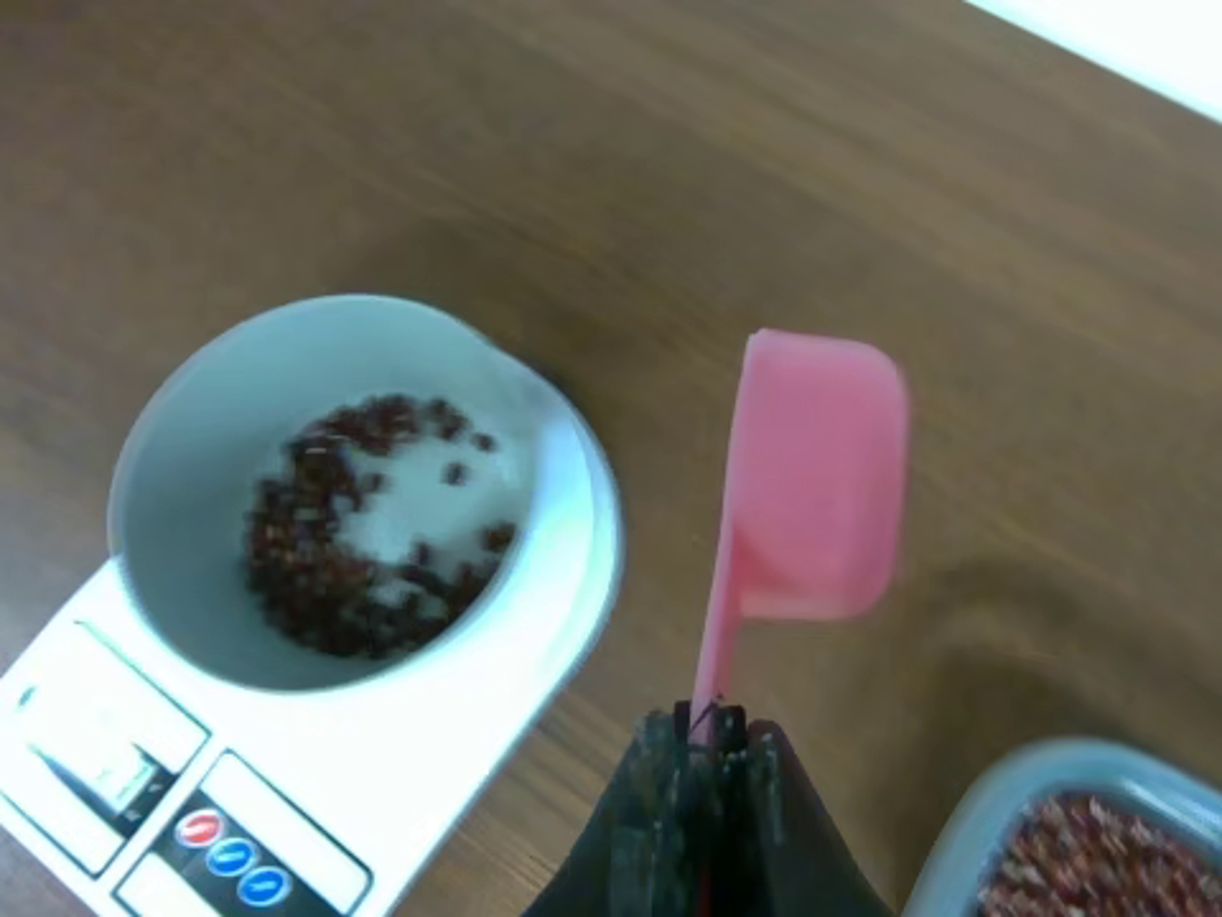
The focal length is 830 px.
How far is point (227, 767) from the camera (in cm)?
26.8
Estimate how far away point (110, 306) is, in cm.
35.0
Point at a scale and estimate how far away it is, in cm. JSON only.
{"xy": [204, 793], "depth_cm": 26.7}
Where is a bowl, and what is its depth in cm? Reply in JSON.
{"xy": [329, 352], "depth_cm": 26.9}
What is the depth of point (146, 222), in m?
0.36
